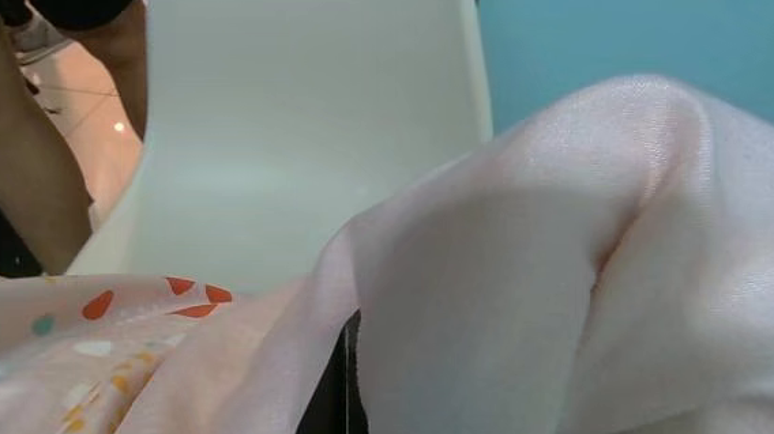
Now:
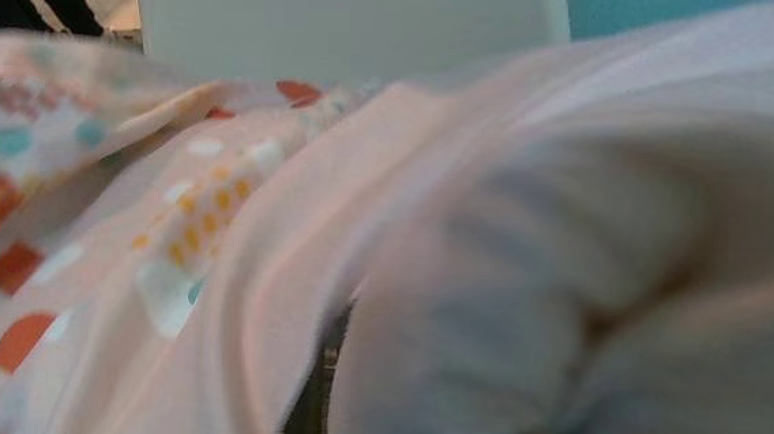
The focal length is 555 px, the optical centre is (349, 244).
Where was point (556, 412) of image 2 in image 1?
out of view
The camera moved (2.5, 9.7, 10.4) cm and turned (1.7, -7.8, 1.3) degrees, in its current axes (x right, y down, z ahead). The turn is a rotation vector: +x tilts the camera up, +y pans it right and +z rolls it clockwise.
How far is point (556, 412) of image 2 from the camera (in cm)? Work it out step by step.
In image 1: out of view, so can't triangulate
Depth ≈ 6.5 cm
